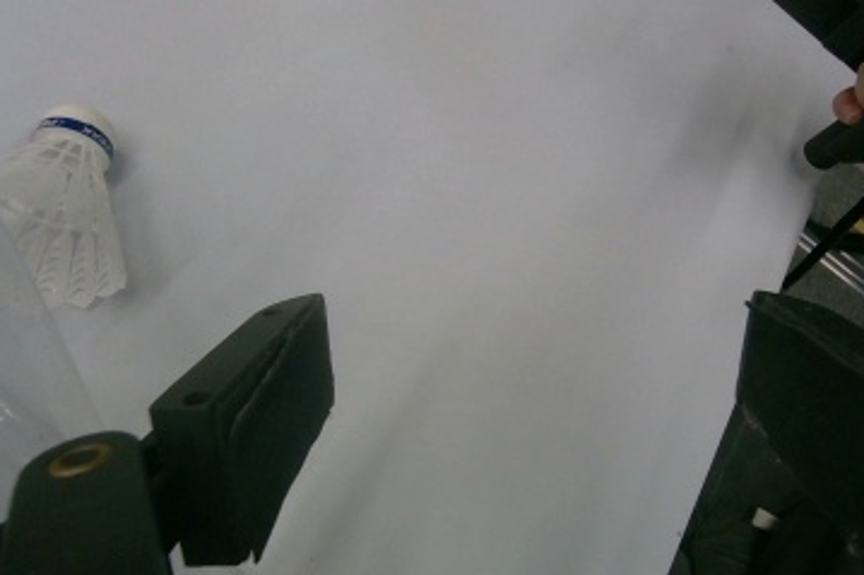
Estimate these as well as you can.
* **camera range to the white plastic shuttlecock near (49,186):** 20.9 centimetres.
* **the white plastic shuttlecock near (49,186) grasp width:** 4.6 centimetres.
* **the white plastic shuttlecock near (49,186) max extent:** 7.5 centimetres.
